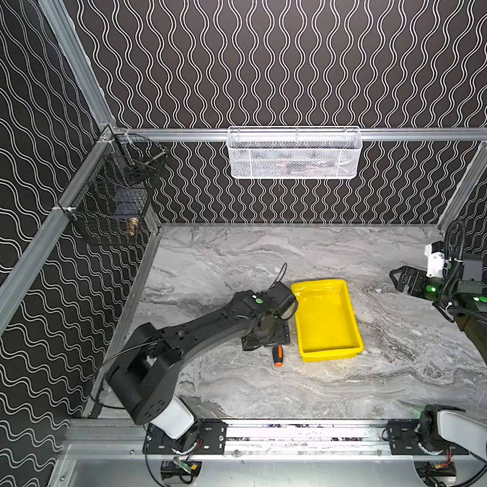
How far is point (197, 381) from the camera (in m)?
0.850
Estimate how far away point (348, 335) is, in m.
0.932
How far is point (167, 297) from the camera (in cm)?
102.1
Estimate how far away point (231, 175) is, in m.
0.938
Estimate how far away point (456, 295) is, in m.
0.602
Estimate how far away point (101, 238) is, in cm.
90.9
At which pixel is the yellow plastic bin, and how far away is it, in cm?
(329, 328), 94.7 cm
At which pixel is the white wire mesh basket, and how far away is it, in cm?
(282, 146), 60.6 cm
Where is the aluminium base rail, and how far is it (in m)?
(129, 452), 0.738 m
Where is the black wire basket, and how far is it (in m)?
(110, 204), 0.958 m
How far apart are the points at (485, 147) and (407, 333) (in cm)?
64.4
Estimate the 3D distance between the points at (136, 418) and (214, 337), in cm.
15.7
